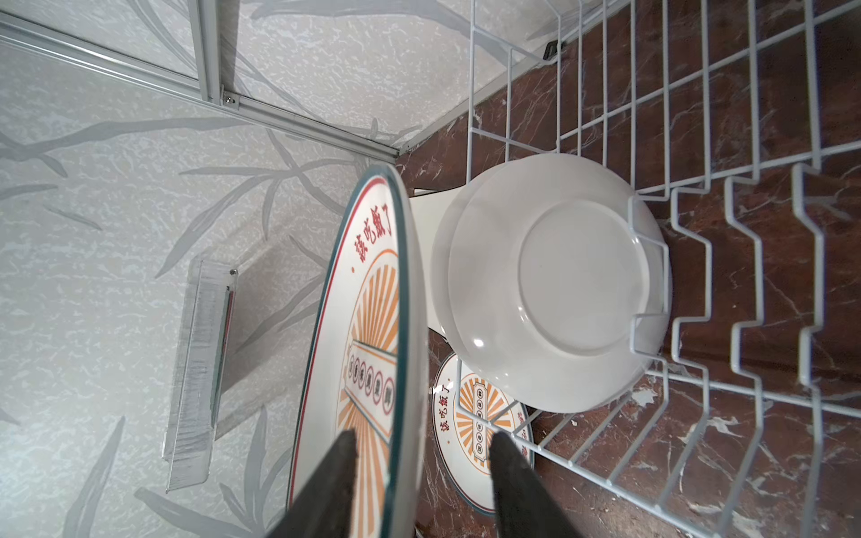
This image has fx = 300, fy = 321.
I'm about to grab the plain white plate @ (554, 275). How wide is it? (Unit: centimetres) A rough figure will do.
17 centimetres
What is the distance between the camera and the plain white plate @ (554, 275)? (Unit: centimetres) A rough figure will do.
23 centimetres
